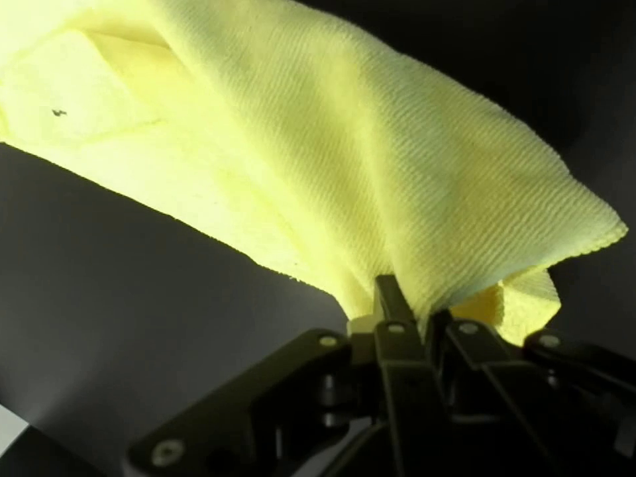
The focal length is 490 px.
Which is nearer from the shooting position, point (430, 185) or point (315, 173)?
point (430, 185)

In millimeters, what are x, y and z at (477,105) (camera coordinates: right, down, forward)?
(55, -46, 167)

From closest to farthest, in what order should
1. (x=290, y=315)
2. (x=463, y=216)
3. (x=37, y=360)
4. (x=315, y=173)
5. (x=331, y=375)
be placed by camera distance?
1. (x=331, y=375)
2. (x=463, y=216)
3. (x=315, y=173)
4. (x=290, y=315)
5. (x=37, y=360)

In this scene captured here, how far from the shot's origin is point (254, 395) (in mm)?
99

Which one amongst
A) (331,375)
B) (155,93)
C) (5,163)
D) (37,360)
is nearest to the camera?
(331,375)

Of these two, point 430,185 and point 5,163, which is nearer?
point 430,185

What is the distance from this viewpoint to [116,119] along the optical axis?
0.267 metres

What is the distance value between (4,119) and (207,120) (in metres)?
0.157

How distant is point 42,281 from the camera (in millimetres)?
497

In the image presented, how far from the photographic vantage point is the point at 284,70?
0.180 metres

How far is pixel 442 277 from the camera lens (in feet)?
0.470

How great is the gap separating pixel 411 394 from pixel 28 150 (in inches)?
12.09

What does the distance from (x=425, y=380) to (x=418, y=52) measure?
0.138 meters

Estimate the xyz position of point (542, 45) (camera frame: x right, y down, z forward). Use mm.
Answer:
(78, -67, 170)

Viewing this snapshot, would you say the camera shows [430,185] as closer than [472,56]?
Yes

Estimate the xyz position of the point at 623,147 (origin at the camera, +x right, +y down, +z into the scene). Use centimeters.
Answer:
(11.1, -3.3, 17.8)

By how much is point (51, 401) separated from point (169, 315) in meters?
0.480

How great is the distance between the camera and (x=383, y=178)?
160mm

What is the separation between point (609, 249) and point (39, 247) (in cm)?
45.4

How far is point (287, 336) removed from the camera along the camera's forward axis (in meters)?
0.351

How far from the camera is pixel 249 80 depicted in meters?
0.182

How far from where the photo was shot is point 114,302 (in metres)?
0.448

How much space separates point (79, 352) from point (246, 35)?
0.508 meters
